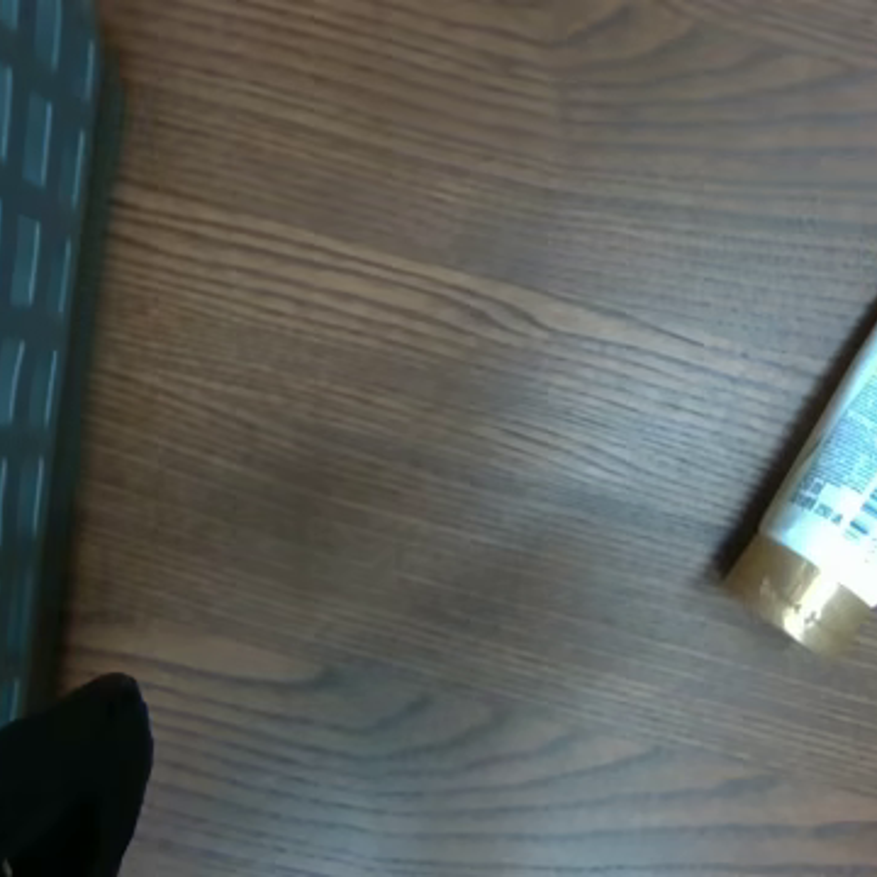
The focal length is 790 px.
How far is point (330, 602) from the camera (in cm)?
30.9
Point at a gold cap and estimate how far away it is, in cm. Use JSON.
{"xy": [778, 583], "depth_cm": 27.7}
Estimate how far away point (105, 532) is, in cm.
30.6
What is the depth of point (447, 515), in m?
0.310
